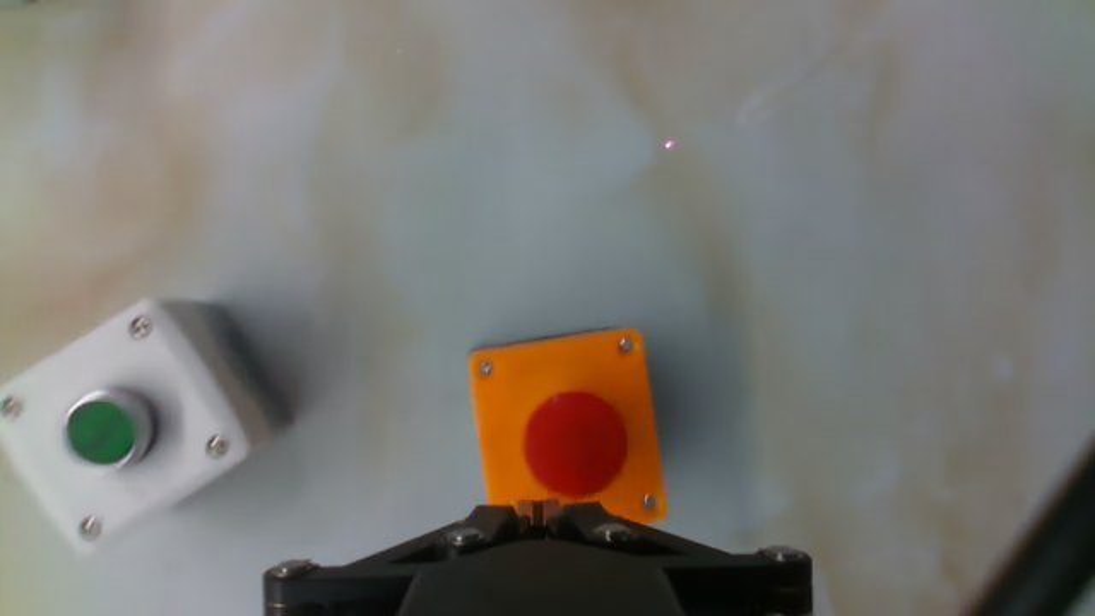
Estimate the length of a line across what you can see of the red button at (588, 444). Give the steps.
Actual span ~ 3.8 cm
Opposite edges: (526, 444), (627, 444)
Span in the image = 627 - 526 = 101 px
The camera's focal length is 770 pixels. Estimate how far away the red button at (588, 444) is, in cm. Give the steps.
Depth = focal length * actual span / span in the image = 770 * 3.8 / 101 = 29.0 cm
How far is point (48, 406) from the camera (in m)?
0.279
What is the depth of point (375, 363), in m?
0.363
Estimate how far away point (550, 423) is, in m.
0.287
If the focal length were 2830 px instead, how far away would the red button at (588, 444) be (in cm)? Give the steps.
Depth = focal length * actual span / span in the image = 2830 * 3.8 / 101 = 106.5 cm
